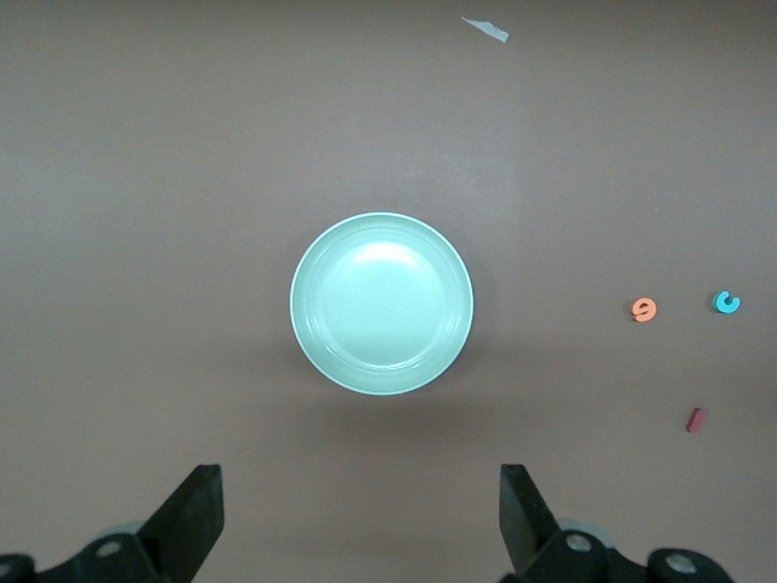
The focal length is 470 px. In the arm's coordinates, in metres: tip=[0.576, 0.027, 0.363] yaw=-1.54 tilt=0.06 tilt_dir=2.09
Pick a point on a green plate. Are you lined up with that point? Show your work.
Green plate: pixel (381, 304)
Spot straight below the gripper: (400, 314)
Error right in the picture ≈ -0.021 m
Error up in the picture ≈ 0.012 m
Picture right, in the arm's axes = (cos(yaw), sin(yaw)) = (cos(-1.54), sin(-1.54)) = (0.031, -1.000)
Picture up, in the arm's axes = (-sin(yaw), cos(yaw)) = (1.000, 0.031)
Move = error right × picture right + error up × picture up = -0.021 × (0.031, -1.000) + 0.012 × (1.000, 0.031) = (0.011, 0.021) m
New position = tip + move = (0.576, 0.027) + (0.011, 0.021) = (0.587, 0.048) m
Length of the move = √(0.011² + 0.021²) = 0.024 m
Lined up (within 0.02 m)? 0.024 ≥ 0.02, so no
